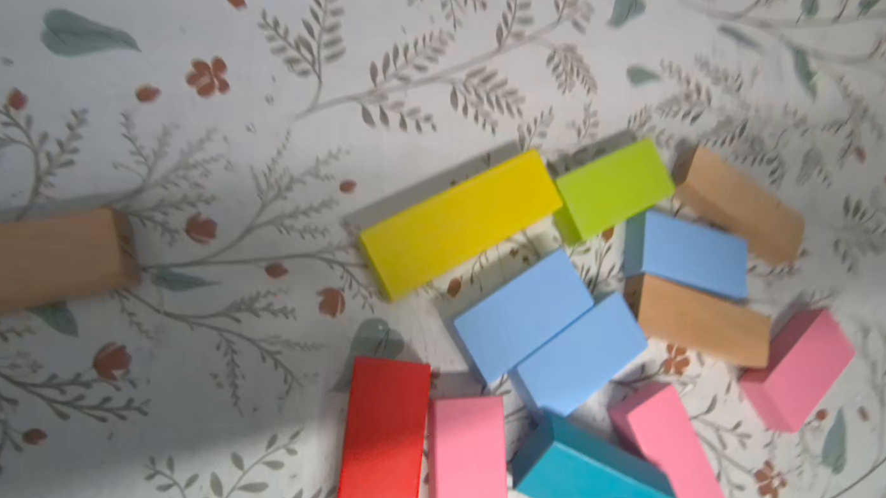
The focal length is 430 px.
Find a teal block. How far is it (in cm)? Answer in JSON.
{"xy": [589, 472], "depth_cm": 16.7}
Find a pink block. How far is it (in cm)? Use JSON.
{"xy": [469, 483], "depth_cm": 16.5}
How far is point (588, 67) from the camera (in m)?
0.229
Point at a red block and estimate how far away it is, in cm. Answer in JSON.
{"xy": [383, 447], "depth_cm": 15.8}
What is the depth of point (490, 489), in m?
0.167
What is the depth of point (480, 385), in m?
0.188
